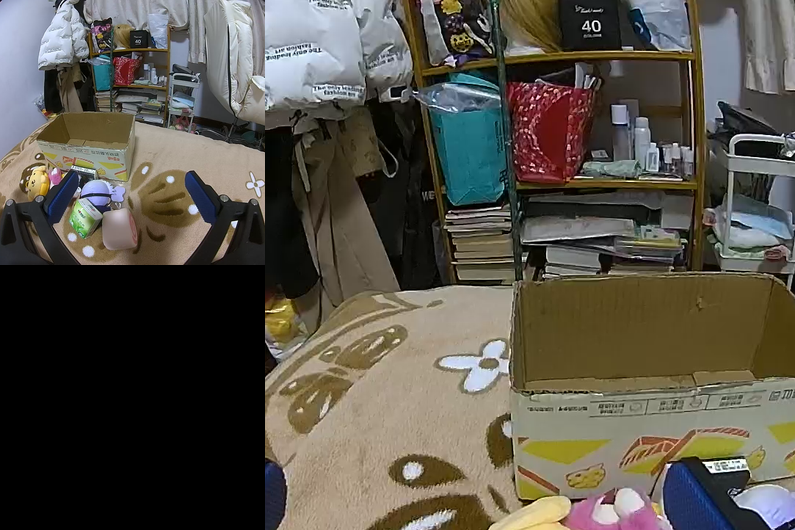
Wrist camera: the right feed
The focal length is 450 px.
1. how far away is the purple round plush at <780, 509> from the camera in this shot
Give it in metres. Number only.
0.233
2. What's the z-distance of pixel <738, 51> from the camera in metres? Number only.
1.132
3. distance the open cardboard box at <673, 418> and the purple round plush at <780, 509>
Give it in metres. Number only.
0.102
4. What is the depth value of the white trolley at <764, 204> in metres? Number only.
1.071
